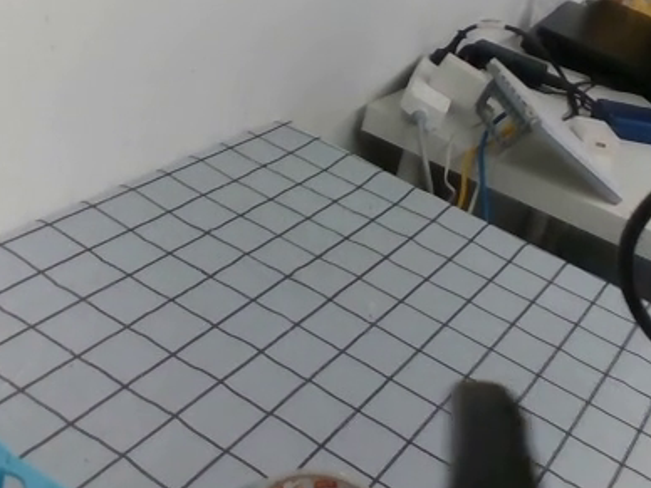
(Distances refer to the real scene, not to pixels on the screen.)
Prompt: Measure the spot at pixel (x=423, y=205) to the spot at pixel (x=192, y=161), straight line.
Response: Around 8.7 in.

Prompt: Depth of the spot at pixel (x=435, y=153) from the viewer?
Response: It's about 42.7 in away.

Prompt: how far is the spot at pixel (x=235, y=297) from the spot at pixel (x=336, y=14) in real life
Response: Just about 13.5 in.

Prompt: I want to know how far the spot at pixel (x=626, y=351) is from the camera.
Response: Close to 31.9 in.

